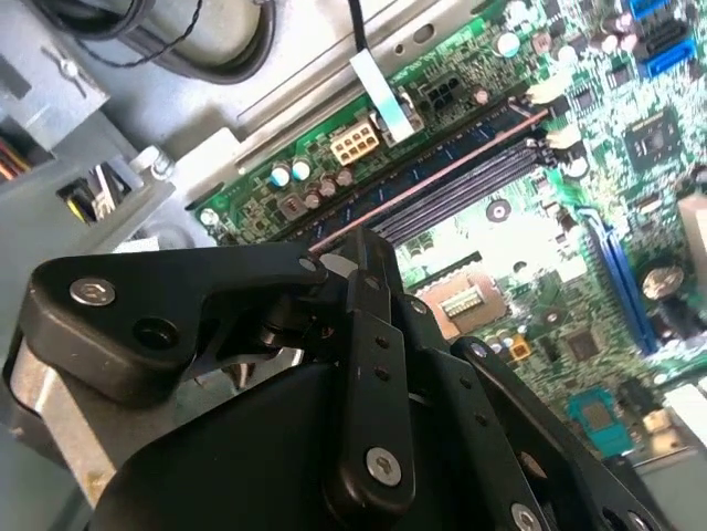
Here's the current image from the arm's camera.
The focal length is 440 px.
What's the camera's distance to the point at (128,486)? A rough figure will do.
5 cm from the camera.
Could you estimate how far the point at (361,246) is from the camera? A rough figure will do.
Roughly 14 cm from the viewpoint.
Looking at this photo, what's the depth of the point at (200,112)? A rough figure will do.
Estimated at 20 cm.
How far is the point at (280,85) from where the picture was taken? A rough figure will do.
Close to 19 cm.
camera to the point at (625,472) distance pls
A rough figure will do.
About 22 cm.
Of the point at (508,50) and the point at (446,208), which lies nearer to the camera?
The point at (508,50), it seems.
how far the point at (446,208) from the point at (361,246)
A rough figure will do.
They're about 7 cm apart.
